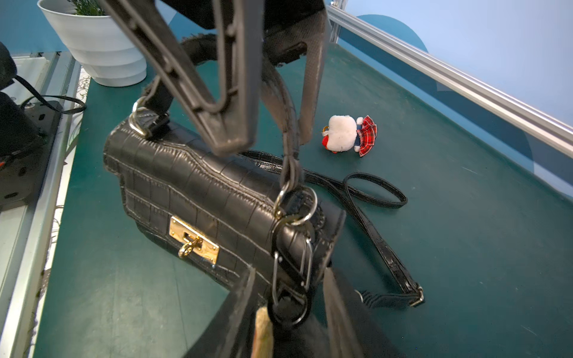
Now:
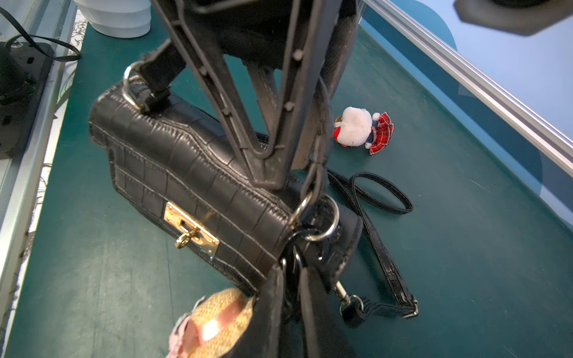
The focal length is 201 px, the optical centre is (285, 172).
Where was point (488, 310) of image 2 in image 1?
[498, 290]
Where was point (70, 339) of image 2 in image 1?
out of view
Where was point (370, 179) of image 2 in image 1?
[362, 178]
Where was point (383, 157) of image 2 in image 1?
[373, 157]
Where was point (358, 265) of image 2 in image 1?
[361, 262]
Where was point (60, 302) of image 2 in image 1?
[76, 332]
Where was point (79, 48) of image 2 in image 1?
[84, 101]
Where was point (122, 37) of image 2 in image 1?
[122, 86]
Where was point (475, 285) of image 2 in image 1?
[481, 267]
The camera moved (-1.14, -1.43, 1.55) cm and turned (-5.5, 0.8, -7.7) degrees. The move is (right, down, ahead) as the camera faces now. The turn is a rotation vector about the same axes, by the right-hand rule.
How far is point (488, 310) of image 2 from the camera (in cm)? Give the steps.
In image 1: (498, 290)
Lens distortion: small, but non-square pixels can throw off triangulation
Depth ≈ 24.2 cm
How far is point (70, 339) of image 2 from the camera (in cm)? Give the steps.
In image 1: out of view, so can't triangulate
Depth ≈ 15.7 cm
